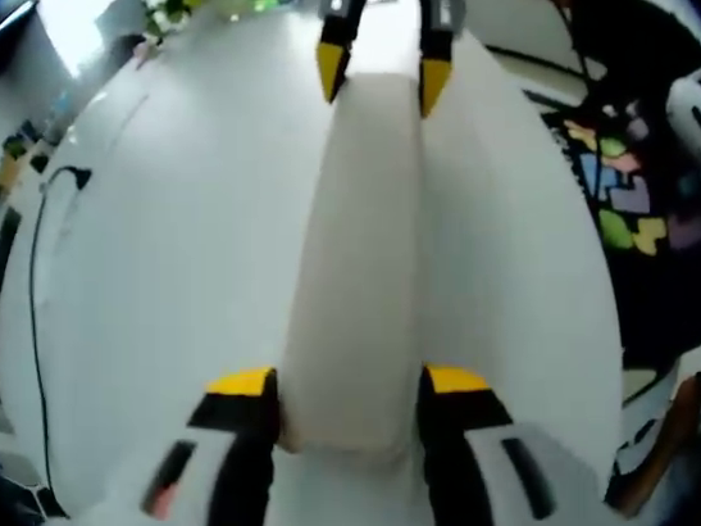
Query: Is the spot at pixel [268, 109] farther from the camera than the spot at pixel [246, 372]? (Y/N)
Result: Y
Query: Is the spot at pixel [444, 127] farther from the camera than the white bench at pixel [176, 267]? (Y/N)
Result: Y
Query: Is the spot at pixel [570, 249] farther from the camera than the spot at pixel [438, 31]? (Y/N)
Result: Y
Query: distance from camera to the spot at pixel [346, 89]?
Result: about 0.158 m
